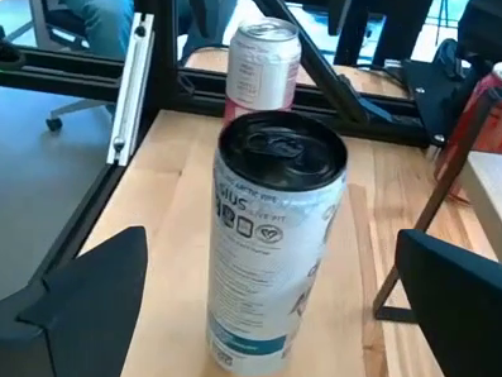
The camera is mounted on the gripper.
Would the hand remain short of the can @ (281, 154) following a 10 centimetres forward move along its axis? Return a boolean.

False

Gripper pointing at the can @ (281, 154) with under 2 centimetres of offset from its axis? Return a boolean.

True

